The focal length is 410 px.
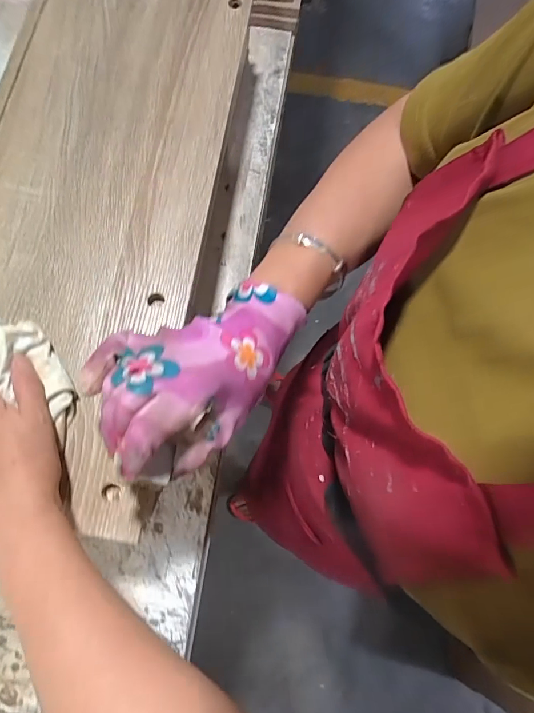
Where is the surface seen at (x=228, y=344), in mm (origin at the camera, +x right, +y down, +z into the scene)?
(-27, -6, 253)

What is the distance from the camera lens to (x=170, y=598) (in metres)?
0.351

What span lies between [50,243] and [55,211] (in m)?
0.033

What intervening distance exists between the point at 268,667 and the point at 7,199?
1.333 metres

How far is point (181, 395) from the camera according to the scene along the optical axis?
0.223 metres

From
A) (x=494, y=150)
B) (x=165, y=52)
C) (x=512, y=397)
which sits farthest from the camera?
(x=165, y=52)

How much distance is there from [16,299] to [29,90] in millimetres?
230

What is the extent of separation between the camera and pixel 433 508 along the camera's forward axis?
0.188 metres

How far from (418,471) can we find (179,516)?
0.845 ft

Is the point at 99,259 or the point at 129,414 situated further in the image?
the point at 99,259

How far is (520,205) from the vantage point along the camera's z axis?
20.5 cm

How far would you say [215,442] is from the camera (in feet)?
0.825

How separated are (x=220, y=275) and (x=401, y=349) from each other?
28.1 centimetres

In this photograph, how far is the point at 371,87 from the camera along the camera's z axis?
1.867m

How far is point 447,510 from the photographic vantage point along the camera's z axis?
183 mm

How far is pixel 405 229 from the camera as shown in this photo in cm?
26.0

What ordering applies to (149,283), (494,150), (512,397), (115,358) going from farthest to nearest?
(149,283), (115,358), (494,150), (512,397)

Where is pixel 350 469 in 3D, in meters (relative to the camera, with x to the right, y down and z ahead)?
(0.045, 0.067, 0.242)

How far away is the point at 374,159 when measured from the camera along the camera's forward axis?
34.0 centimetres

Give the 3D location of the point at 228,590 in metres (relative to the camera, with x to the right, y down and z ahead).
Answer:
(-0.125, 0.694, 1.144)

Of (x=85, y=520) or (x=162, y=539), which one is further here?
(x=162, y=539)

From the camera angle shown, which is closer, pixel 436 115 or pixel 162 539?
pixel 436 115

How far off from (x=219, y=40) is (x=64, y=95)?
171mm
